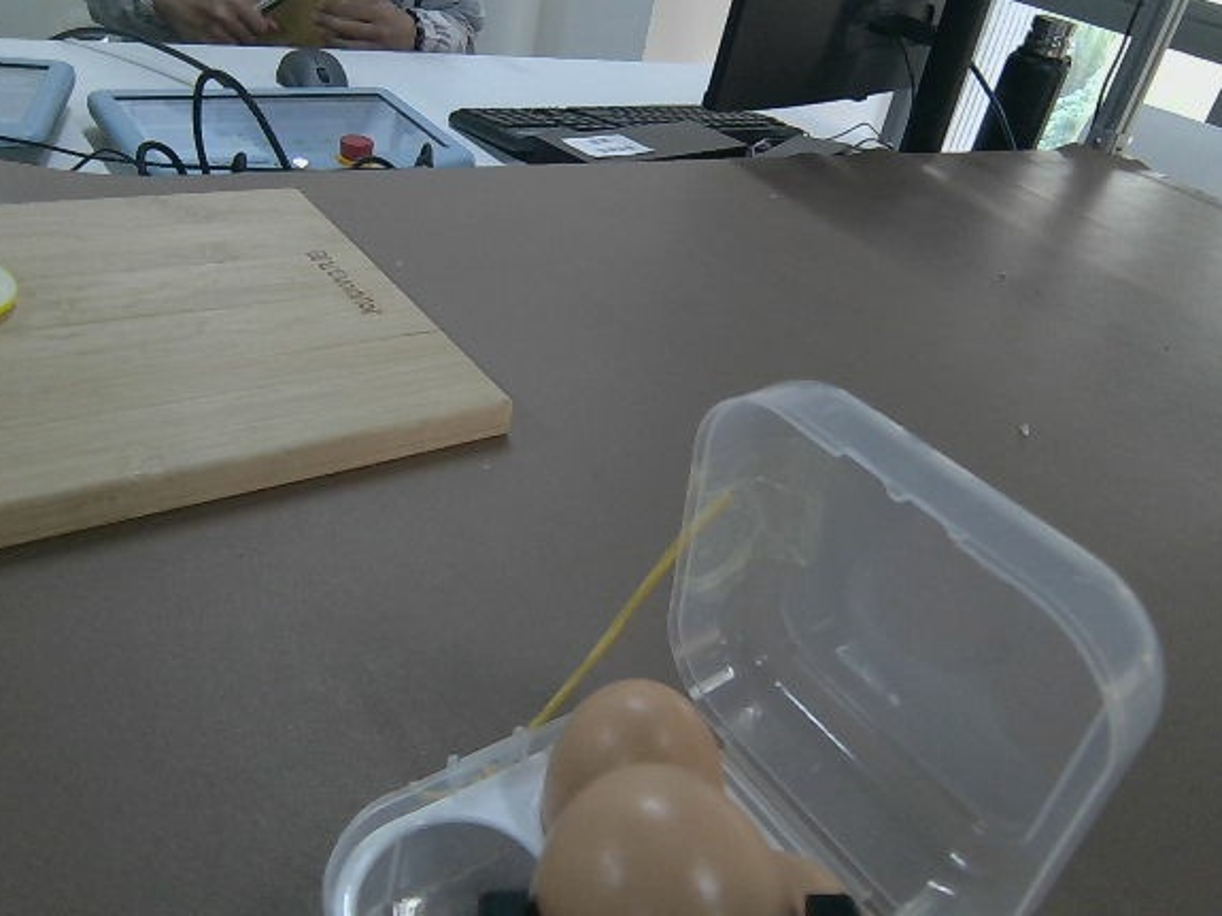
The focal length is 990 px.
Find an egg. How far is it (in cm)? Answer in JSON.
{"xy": [636, 719], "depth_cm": 20.7}
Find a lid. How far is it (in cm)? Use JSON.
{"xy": [925, 681], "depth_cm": 27.6}
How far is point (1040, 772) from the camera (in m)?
0.265
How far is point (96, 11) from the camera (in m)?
1.406
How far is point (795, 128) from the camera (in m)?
1.212
